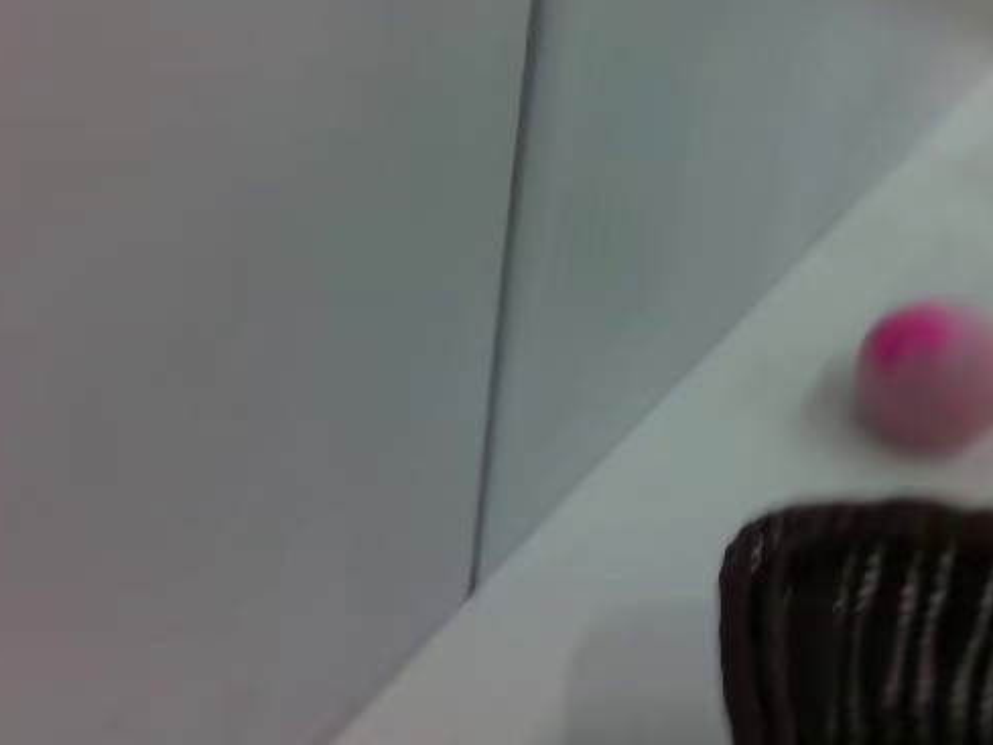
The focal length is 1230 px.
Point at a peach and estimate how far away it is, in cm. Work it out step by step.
Pixel: (937, 372)
Edges: (900, 447), (970, 307)
Span in the image = √((970 - 900)² + (447 - 307)²) = 157 px
Real span ≈ 6.6 cm
Distance = focal length · real span / span in the image = 1230 · 6.6 / 157 = 51.7 cm
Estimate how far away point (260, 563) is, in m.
0.310
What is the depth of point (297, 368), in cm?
28.6
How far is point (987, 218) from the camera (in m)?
0.694
